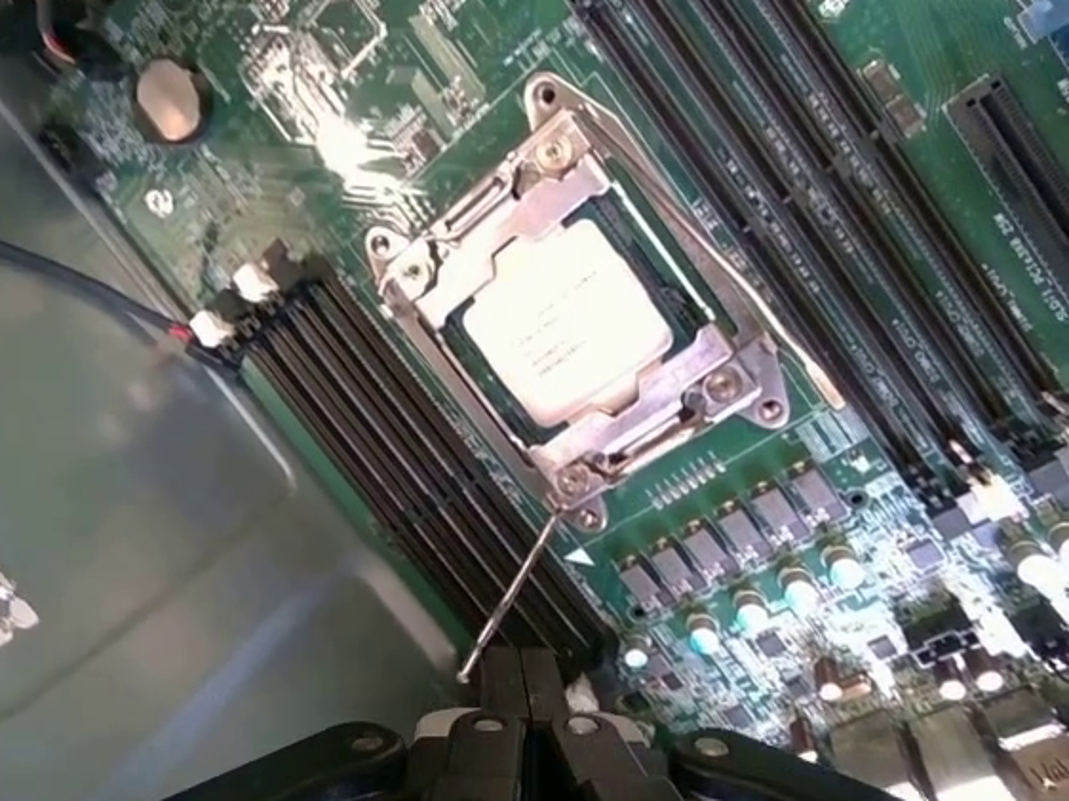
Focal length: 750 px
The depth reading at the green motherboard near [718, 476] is 19.9 centimetres.
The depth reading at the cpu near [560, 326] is 18.9 centimetres.
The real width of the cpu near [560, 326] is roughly 4.2 centimetres.
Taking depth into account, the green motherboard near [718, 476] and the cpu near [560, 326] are 5.8 centimetres apart.
